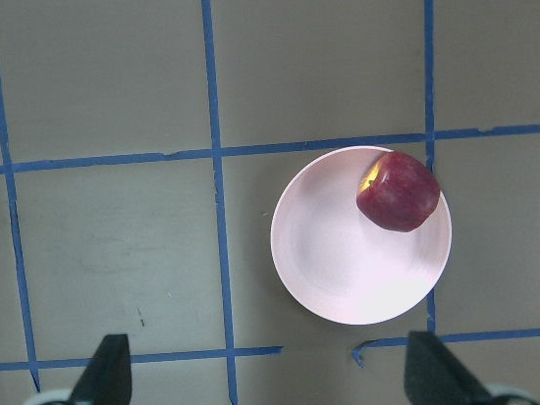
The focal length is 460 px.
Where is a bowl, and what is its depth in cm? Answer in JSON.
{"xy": [355, 272], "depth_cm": 52.8}
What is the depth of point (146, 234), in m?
0.530
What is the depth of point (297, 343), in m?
0.546
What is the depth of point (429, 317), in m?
0.540
